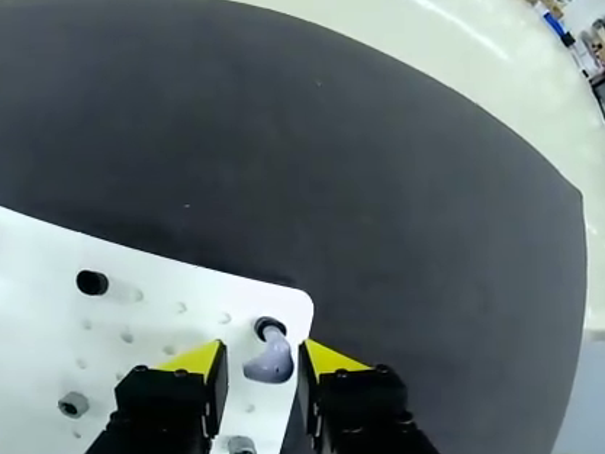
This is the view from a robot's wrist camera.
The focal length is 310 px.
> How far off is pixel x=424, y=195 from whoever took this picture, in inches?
7.2 inches
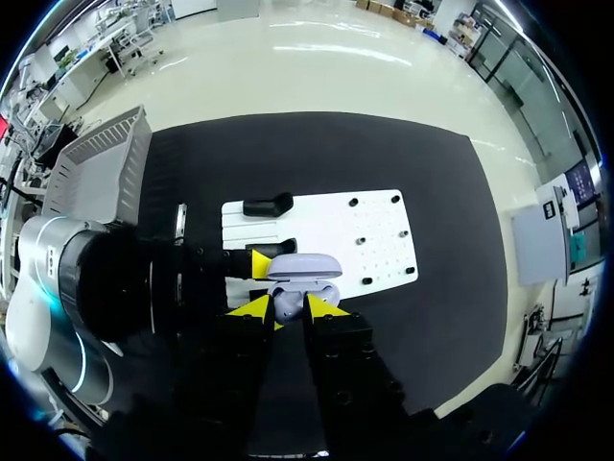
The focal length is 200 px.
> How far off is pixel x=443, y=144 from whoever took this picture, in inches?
15.1 inches
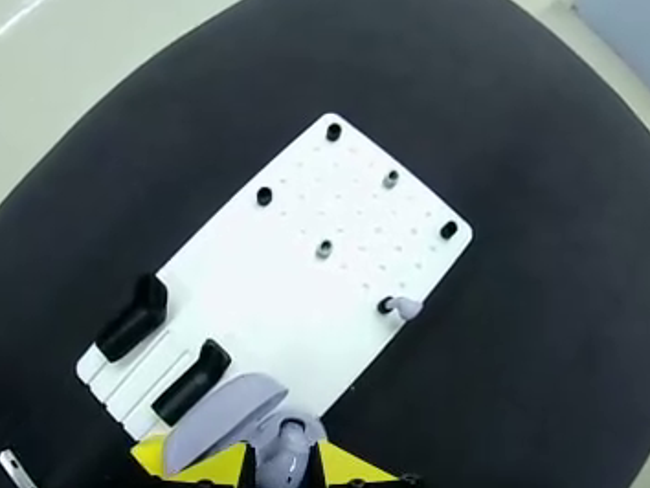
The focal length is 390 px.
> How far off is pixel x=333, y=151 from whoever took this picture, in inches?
12.2 inches
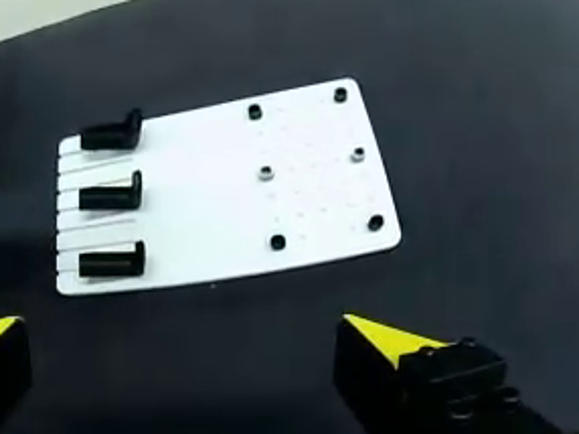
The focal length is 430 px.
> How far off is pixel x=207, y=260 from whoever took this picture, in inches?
13.5 inches
